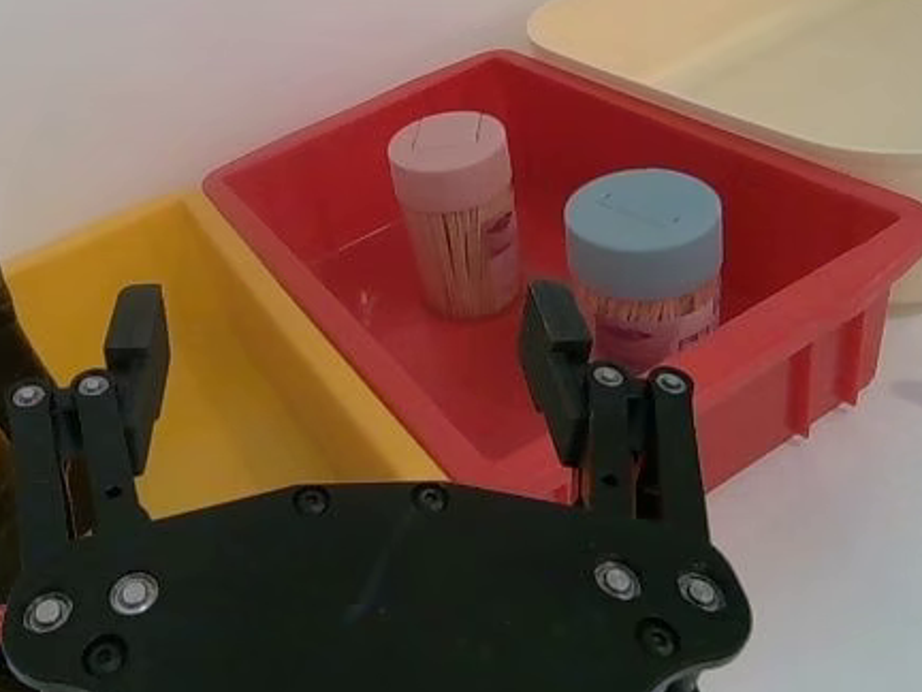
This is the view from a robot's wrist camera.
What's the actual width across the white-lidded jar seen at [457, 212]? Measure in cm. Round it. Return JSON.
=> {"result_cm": 5}
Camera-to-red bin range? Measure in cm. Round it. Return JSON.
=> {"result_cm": 24}
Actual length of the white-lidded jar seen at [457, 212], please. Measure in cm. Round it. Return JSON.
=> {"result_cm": 9}
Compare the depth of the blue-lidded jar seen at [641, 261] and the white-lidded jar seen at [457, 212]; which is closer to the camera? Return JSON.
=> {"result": "blue-lidded jar"}
